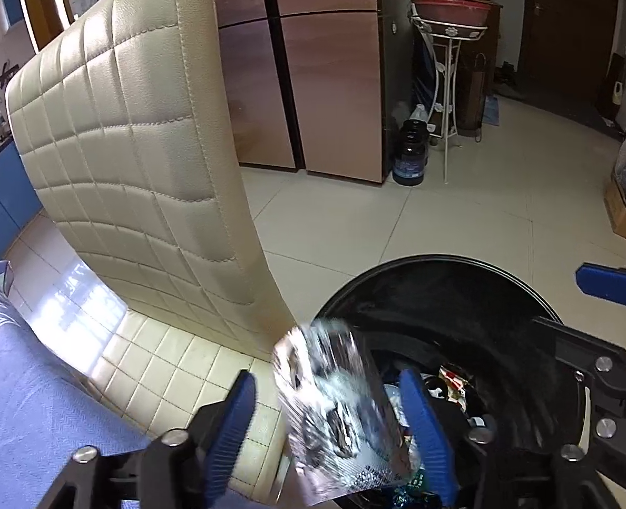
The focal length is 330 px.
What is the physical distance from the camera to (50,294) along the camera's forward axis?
55.36 inches

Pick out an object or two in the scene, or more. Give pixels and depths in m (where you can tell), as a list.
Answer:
- foil blister pack (334, 407)
- bin (460, 275): 0.266 m

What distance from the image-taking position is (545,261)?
1.08 m

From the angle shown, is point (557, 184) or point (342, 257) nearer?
point (342, 257)

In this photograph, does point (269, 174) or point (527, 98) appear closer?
point (269, 174)

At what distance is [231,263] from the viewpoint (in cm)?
28.2

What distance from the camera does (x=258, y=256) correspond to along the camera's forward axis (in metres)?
0.31

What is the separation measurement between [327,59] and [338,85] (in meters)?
0.12

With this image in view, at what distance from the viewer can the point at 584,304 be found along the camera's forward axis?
3.004 feet

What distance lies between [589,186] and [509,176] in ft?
2.05

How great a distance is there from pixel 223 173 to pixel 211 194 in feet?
0.06

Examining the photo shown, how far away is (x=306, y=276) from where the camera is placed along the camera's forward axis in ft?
3.88

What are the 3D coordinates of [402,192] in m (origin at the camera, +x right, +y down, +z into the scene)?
(0.411, -0.294, 1.443)

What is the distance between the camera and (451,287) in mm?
277

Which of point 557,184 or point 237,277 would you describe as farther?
point 557,184

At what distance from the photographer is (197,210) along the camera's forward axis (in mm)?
241

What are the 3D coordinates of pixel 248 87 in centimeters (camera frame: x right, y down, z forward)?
(-30.5, -78.7, 135.4)

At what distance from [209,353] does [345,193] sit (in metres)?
1.12
